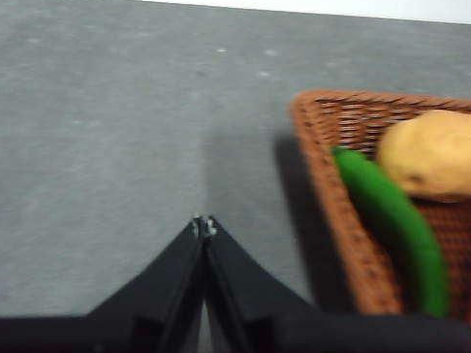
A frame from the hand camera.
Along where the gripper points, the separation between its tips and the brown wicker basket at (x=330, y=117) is 22.2 centimetres.
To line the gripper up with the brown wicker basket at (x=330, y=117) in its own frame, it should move 10.1 centimetres to the right and 3.3 centimetres down.
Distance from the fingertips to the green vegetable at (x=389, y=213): 17.7 centimetres.
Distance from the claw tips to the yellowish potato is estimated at 21.8 centimetres.
